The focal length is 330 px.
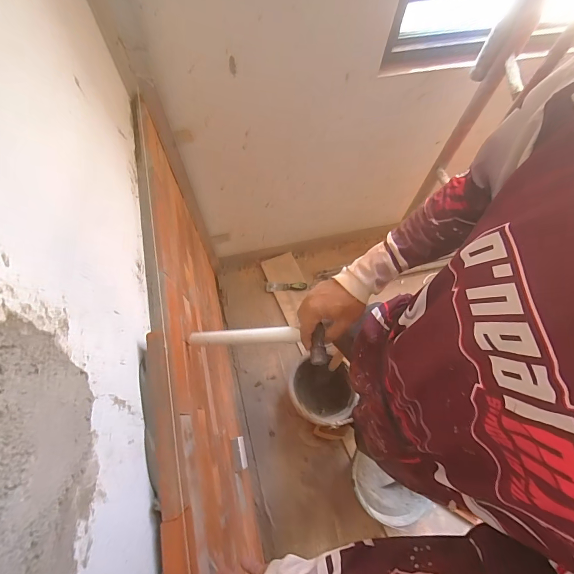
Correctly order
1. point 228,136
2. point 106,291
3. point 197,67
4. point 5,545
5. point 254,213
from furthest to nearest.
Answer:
1. point 254,213
2. point 228,136
3. point 197,67
4. point 106,291
5. point 5,545

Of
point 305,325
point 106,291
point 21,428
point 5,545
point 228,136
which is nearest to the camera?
point 5,545

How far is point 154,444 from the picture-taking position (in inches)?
16.33

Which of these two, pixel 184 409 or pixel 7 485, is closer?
pixel 7 485

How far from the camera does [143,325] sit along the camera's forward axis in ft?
1.66

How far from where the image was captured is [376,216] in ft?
4.89

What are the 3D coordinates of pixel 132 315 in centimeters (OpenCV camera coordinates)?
(-22.2, 4.1, 47.0)

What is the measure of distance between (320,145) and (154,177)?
56.0 cm

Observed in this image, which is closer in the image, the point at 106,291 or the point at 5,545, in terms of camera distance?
the point at 5,545

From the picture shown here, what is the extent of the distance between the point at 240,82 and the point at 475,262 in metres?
0.73

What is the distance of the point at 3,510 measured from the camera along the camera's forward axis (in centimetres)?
19.2

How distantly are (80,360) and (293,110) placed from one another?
830 millimetres

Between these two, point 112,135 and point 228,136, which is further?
point 228,136

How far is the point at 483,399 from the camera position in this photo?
0.850 ft

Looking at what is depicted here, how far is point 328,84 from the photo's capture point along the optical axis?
0.84 metres

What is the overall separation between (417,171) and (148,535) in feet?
4.37

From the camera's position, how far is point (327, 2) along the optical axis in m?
0.67

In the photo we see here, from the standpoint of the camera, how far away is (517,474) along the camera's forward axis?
0.23 metres

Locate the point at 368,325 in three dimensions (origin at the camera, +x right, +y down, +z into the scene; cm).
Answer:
(15.2, 7.1, 61.1)

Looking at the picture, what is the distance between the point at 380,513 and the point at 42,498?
3.701 ft

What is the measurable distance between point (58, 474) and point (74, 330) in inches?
4.77

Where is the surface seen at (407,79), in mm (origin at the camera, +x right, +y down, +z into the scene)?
(317, -546, 859)

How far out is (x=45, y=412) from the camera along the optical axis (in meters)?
0.24
